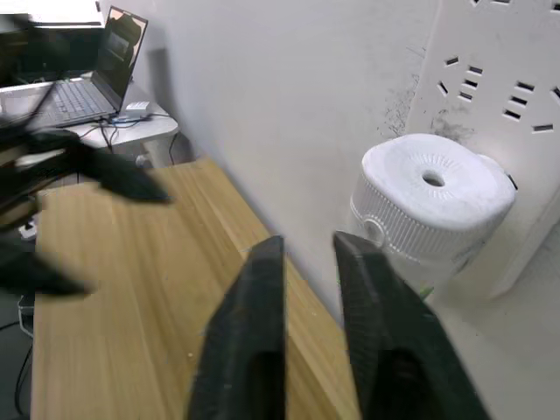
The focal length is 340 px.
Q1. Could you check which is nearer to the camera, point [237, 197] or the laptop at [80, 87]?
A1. Point [237, 197], by the look of it.

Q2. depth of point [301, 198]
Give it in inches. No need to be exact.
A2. Somewhere near 17in.

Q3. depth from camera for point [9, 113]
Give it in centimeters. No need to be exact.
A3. I'd estimate 18cm.

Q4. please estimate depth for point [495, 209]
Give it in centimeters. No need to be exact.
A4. Around 14cm.

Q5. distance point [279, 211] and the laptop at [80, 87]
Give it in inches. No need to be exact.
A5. Somewhere around 31in.

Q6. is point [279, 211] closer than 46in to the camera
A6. yes

